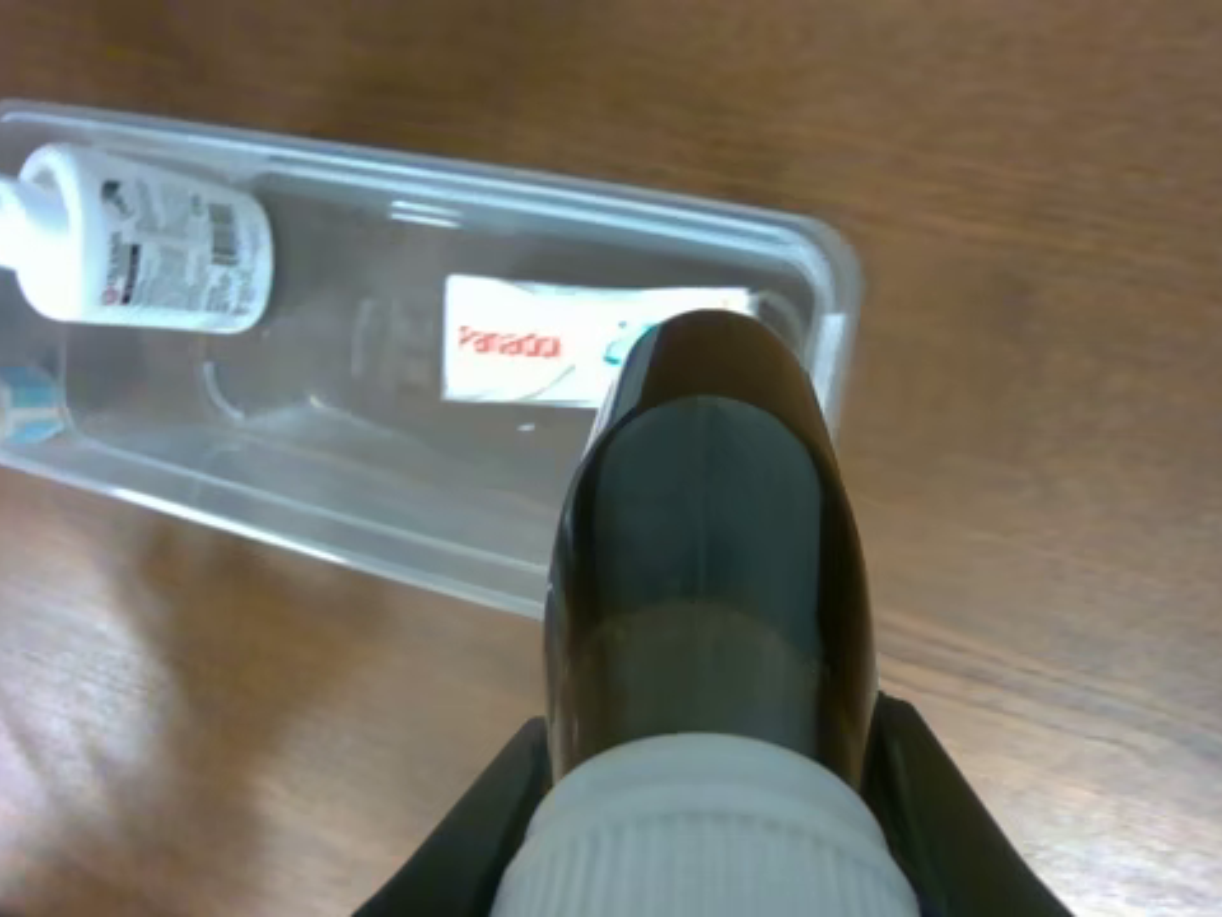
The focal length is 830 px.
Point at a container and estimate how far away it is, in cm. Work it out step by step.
Pixel: (278, 431)
Edges: (361, 568), (424, 158)
Apparent size = sqrt((424 - 361)^2 + (568 - 158)^2) = 415 px
Actual size ≈ 19.1 cm
Distance = focal length * actual size / apparent size = 830 * 19.1 / 415 = 38.2 cm
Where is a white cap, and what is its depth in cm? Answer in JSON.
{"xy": [709, 826], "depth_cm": 6.0}
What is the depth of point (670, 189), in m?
0.336
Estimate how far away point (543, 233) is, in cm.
35.2
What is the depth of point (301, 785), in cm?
41.5
